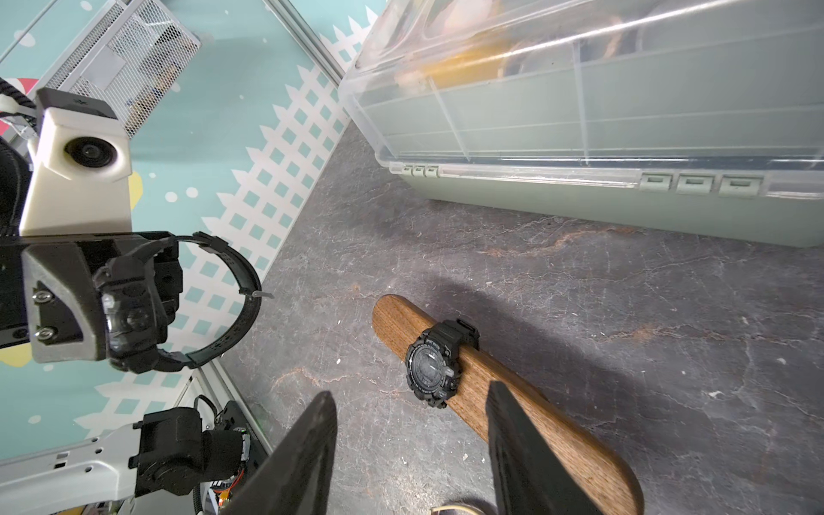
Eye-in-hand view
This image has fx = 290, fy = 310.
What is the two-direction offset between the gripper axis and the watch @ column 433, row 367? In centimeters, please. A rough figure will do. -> Right 2 centimeters / down 11 centimeters.
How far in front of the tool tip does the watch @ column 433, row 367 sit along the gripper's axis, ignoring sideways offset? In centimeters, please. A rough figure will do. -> 12 centimeters.
